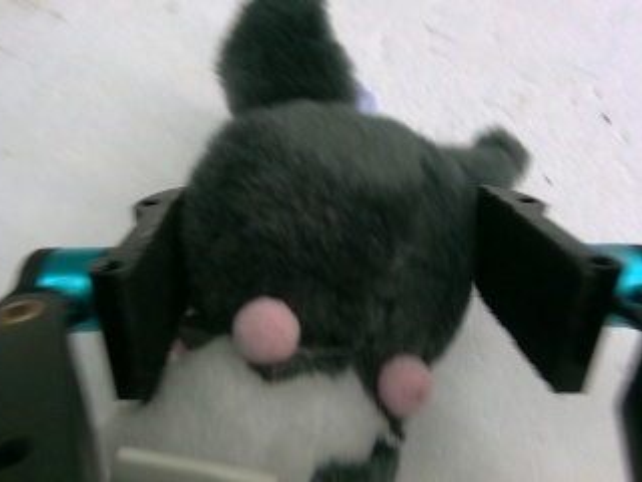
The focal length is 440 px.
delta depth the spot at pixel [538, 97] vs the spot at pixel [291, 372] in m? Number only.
0.084
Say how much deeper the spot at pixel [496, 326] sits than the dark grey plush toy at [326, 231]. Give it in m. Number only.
0.046
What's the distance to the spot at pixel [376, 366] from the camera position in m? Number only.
0.080
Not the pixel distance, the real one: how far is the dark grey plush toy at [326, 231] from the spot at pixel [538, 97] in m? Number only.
0.123
